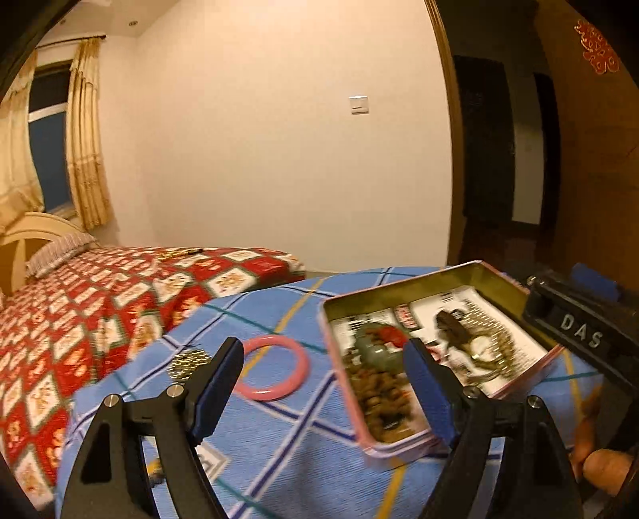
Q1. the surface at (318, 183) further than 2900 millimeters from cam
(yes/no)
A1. no

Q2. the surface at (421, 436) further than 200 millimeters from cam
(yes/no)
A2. no

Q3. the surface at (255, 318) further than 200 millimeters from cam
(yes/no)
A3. yes

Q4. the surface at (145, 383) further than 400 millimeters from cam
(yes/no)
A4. no

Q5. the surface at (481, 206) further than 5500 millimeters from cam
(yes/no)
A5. no

